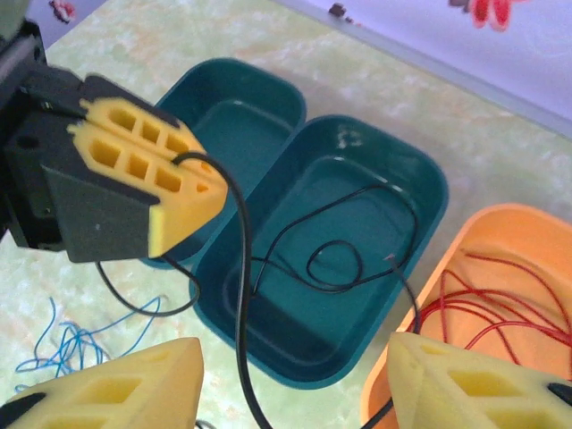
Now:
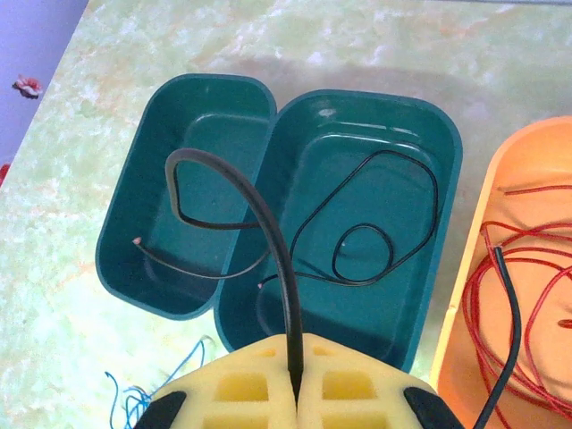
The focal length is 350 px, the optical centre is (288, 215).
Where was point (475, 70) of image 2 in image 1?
[471, 151]
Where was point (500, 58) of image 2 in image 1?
[492, 149]
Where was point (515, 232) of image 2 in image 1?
[464, 288]
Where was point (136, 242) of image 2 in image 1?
hidden
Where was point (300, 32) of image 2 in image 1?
[340, 66]
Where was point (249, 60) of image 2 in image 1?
[288, 71]
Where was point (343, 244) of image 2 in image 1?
[320, 252]
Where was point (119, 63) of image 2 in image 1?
[166, 26]
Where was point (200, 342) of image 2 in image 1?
[157, 298]
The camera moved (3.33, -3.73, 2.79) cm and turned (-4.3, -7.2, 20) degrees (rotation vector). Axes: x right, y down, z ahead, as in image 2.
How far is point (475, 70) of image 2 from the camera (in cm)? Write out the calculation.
In image 1: (471, 151)
Lens distortion: small
With the camera's turn undone = (471, 151) rotated by (4.3, 7.2, -20) degrees = (494, 45)
Parallax in y = 45 − 70 = -25 px
Pixels from centre = 45 − 215 = -170 px
Depth = (focal length × move down − pixels from centre × move ahead) / parallax = (350 × (-3.73) − (-170) × 2.79) / (-25) = (-1305.5 − (-474.3)) / (-25) = -831.2 / (-25) = 33.2 cm
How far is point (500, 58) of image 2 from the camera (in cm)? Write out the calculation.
In image 1: (492, 149)
Lens distortion: small
With the camera's turn undone = (492, 149) rotated by (4.3, 7.2, -20) degrees = (516, 33)
Parallax in y = 33 − 58 = -25 px
Pixels from centre = 33 − 215 = -182 px
Depth = (focal length × move down − pixels from centre × move ahead) / parallax = (350 × (-3.73) − (-182) × 2.79) / (-25) = (-1305.5 − (-507.78)) / (-25) = -797.72 / (-25) = 31.9 cm
